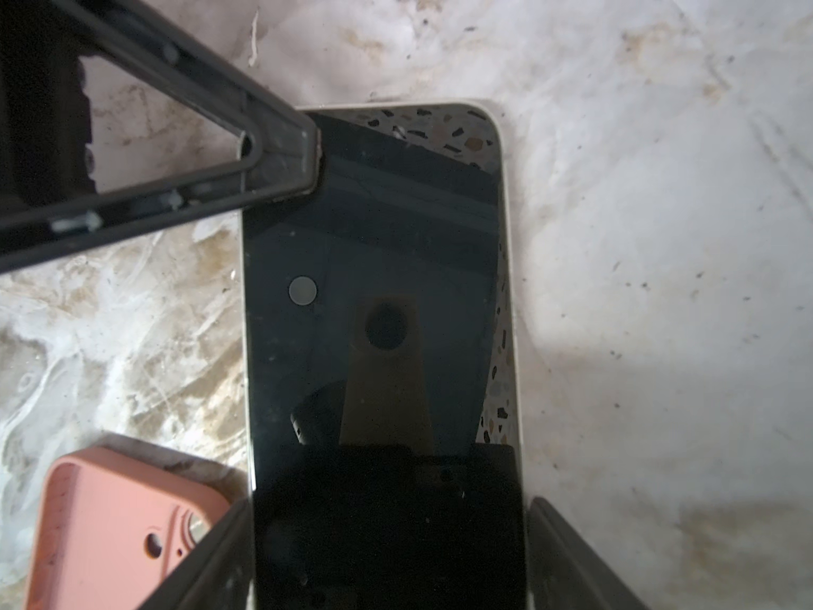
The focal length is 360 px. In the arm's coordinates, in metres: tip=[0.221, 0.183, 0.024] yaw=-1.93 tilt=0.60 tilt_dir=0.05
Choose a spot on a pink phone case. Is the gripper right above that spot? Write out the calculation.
Pink phone case: at (111, 526)
Spot straight below the gripper: (389, 518)
Gap right in the picture: about -0.105 m
Gap up in the picture: about -0.017 m
Picture right, in the arm's axes = (cos(yaw), sin(yaw)) = (cos(-1.93), sin(-1.93)) = (-0.352, -0.936)
Picture up, in the arm's axes = (-sin(yaw), cos(yaw)) = (0.936, -0.352)
Move = gap right * picture right + gap up * picture up = -0.105 * (-0.352, -0.936) + (-0.017) * (0.936, -0.352) = (0.021, 0.104) m
Goal = tip + move = (0.221, 0.183) + (0.021, 0.104) = (0.242, 0.287) m
Length of the move = sqrt(0.021^2 + 0.104^2) = 0.106 m
Lined up (within 0.02 m)? 0.106 >= 0.02, so no
